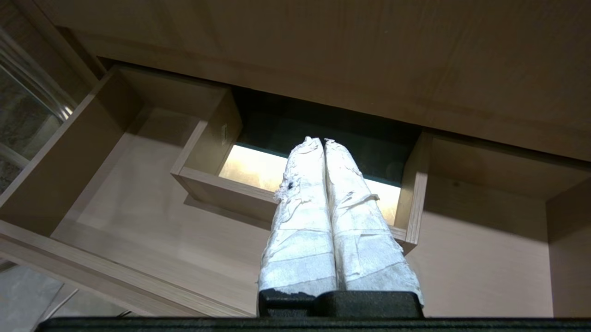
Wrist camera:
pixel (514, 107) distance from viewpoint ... 38.2 cm.
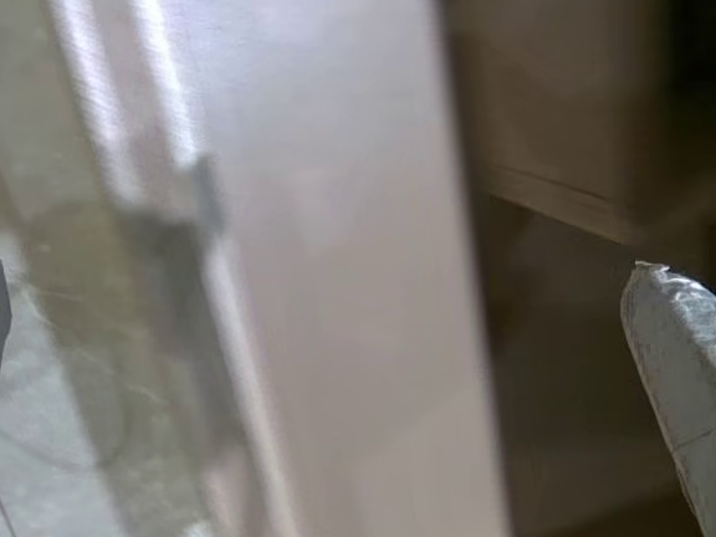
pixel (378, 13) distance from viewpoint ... 41.8 cm.
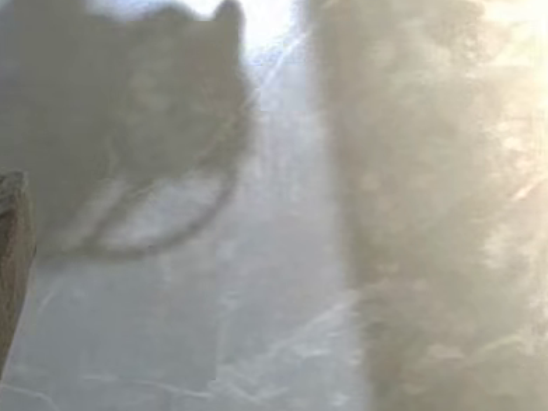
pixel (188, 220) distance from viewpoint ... 55.7 cm.
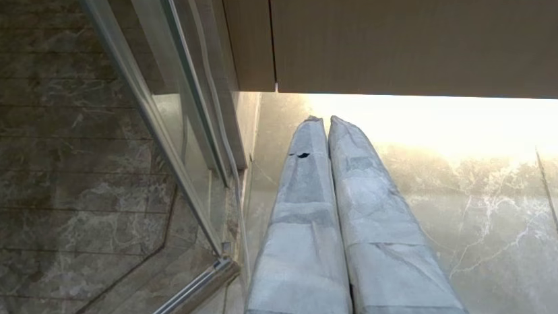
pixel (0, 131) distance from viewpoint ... 89.9 cm.
